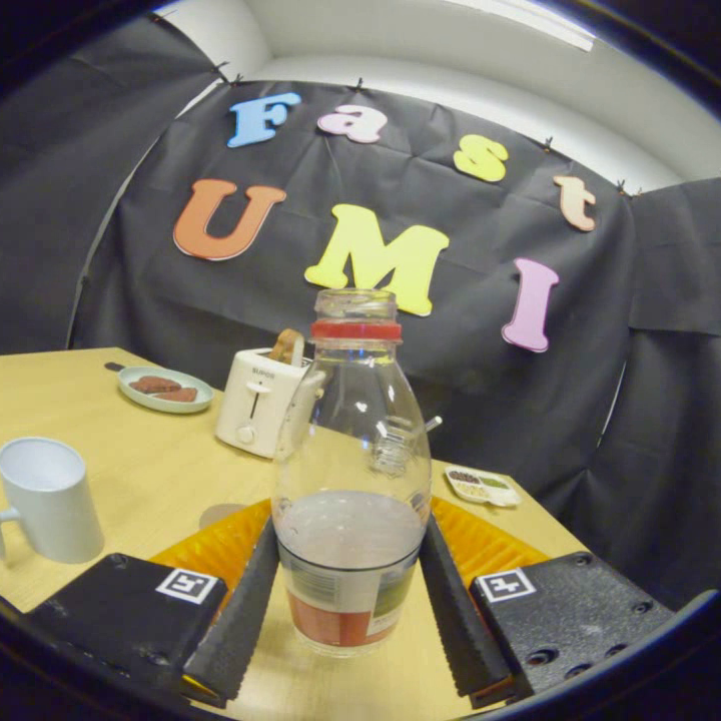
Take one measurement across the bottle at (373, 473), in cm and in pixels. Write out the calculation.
True span ≈ 5.1 cm
Endpoints: (276, 470), (430, 475)
Apparent span = √((430 − 276)² + (475 − 470)²) = 154 px
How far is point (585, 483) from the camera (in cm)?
81.1
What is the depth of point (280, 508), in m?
0.101
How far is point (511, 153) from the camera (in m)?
0.830
